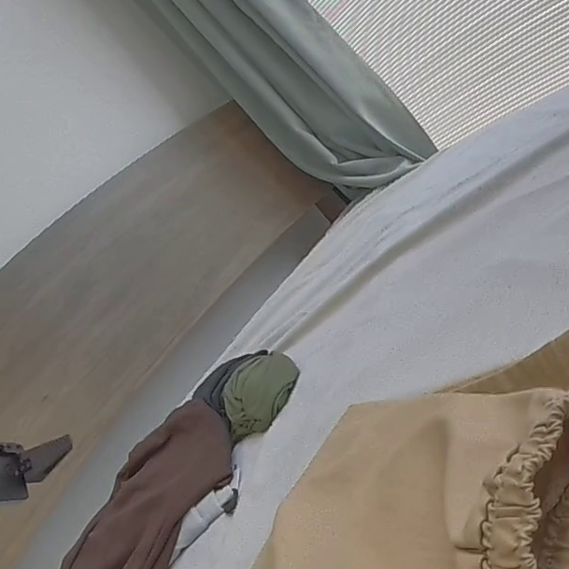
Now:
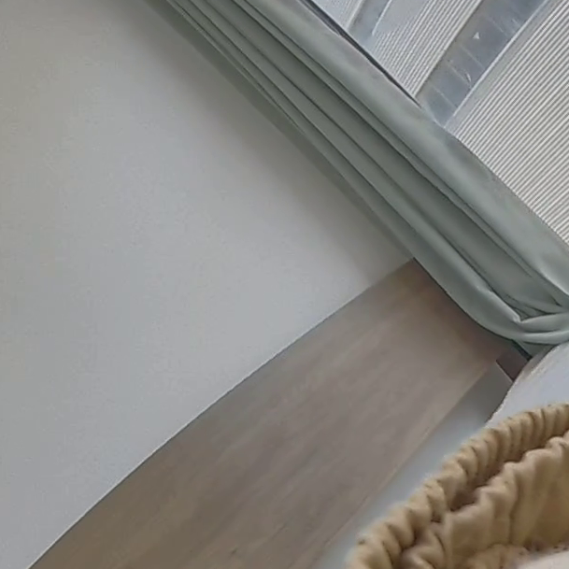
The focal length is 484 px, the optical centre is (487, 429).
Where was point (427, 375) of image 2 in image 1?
[240, 217]
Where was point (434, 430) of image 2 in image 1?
[245, 272]
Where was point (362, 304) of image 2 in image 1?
[176, 145]
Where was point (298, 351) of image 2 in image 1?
[107, 194]
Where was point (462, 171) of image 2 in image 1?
[287, 11]
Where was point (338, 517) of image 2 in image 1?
[148, 357]
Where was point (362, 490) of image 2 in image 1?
[172, 330]
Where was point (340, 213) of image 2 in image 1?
[160, 54]
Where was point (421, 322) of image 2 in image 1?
[238, 165]
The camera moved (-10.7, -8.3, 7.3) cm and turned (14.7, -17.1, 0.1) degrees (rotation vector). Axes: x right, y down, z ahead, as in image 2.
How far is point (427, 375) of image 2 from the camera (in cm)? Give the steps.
In image 1: (240, 217)
Lens distortion: too large to triangulate
Depth: about 127.1 cm
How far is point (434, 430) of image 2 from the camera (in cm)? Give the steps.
In image 1: (245, 272)
Lens distortion: too large to triangulate
Depth: about 122.6 cm
